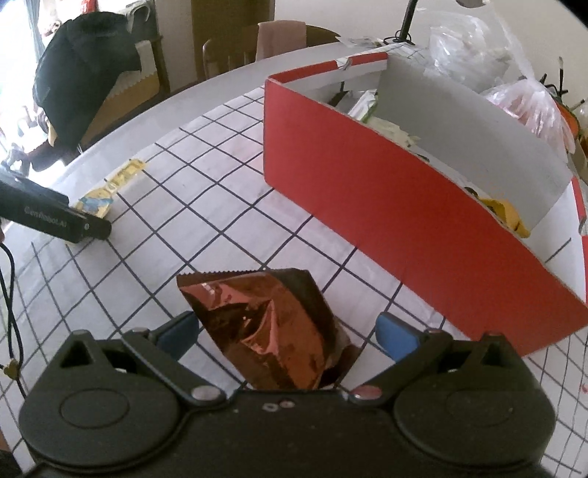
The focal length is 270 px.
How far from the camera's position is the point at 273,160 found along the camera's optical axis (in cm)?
22.1

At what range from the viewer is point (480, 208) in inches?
4.36

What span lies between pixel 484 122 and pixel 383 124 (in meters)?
0.146

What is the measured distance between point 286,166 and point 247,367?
157mm

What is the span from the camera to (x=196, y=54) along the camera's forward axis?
169.8cm

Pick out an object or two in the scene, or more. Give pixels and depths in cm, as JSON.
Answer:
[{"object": "red cardboard box", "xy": [368, 206], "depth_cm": 17.7}, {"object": "crinkled copper foil packet", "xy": [270, 331], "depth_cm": 11.6}]

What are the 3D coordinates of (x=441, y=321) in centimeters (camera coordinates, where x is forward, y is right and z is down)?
(18.8, 12.1, 5.7)

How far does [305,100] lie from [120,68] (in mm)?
1701

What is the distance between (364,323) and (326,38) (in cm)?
84.2

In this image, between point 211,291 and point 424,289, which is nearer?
point 211,291

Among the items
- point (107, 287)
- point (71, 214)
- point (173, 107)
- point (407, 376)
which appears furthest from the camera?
point (173, 107)

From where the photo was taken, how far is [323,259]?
21.4 cm

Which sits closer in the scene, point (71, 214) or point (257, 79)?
point (71, 214)

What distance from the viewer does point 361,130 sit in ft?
0.452

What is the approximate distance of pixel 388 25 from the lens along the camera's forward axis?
70.1 cm

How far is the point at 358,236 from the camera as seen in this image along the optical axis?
0.209 meters

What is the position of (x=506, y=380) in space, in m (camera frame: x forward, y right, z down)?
(0.049, 0.058, 0.034)

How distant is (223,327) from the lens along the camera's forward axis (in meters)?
0.120
